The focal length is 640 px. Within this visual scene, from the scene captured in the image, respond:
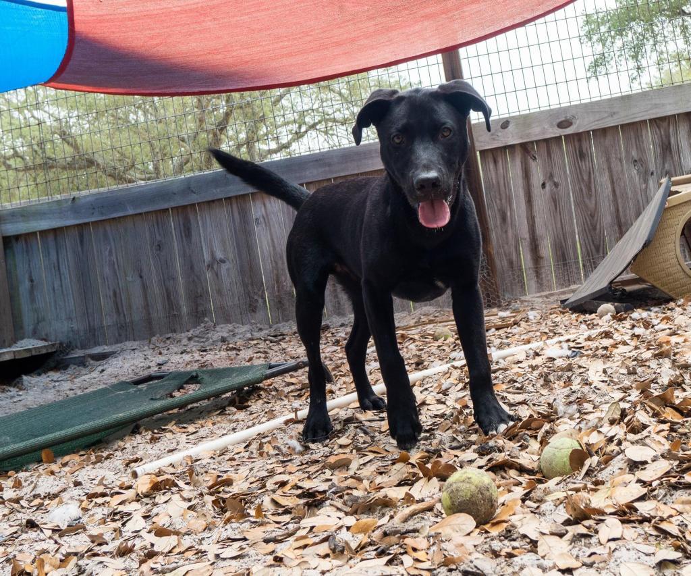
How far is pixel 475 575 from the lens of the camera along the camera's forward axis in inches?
50.4

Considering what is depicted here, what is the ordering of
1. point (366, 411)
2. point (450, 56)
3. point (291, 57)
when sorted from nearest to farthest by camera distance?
point (366, 411) < point (291, 57) < point (450, 56)

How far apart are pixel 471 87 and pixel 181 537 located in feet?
6.12

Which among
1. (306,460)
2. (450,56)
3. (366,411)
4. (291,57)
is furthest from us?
(450,56)

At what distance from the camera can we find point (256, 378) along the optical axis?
348cm

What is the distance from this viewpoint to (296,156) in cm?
556

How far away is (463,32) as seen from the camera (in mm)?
3803

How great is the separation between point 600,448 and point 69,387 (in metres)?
4.09

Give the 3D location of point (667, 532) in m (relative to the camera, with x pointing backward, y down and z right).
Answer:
(-1.30, 0.50, 0.66)

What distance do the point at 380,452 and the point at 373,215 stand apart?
933mm

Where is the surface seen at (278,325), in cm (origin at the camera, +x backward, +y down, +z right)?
(-559, 33, -59)

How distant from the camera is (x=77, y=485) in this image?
8.36 ft

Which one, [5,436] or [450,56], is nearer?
[5,436]

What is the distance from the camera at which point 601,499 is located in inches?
59.2

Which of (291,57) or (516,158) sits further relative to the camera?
(516,158)

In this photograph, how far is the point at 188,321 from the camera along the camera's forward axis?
18.9 feet

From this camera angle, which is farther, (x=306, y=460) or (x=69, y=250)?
(x=69, y=250)

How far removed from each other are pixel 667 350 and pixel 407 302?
2952 mm

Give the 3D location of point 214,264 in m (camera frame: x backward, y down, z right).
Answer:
(-5.71, -0.21, -1.17)

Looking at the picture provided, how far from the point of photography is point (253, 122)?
554 cm

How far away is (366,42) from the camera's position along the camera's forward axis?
377cm

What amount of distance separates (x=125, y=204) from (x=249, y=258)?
3.98 ft

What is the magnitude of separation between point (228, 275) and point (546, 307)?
273cm
